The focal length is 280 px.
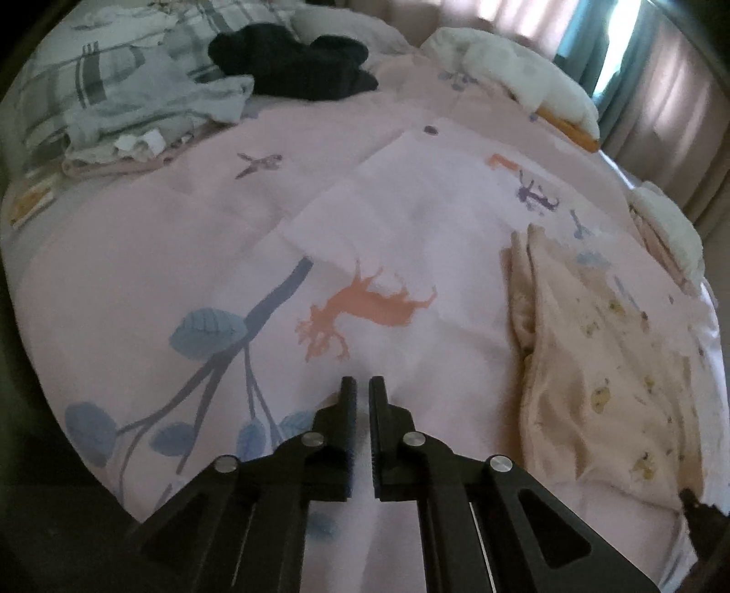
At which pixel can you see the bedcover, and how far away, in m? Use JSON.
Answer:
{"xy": [227, 227], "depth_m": 0.166}

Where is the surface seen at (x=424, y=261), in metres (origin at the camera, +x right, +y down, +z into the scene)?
(0.040, -0.036, 0.183)

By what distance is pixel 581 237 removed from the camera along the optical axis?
297 millimetres

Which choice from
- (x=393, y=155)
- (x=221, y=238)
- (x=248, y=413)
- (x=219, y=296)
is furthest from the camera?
(x=393, y=155)

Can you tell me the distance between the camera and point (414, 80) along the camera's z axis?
0.481 meters

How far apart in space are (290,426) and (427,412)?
0.063 m

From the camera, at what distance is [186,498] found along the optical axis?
49 millimetres

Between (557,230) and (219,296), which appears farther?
(557,230)

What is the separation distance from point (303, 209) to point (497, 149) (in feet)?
1.335

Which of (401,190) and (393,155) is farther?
(393,155)

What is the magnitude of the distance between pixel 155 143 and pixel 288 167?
0.147m

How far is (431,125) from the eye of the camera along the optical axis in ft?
1.251

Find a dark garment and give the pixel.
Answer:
(300,63)

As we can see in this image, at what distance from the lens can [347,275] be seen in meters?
0.164

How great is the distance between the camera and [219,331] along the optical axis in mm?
126

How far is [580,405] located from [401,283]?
132 millimetres

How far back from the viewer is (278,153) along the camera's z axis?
23.6 centimetres

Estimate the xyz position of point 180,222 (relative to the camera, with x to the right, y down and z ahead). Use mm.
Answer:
(-129, -65, 161)

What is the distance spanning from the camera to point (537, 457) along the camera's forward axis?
0.368ft
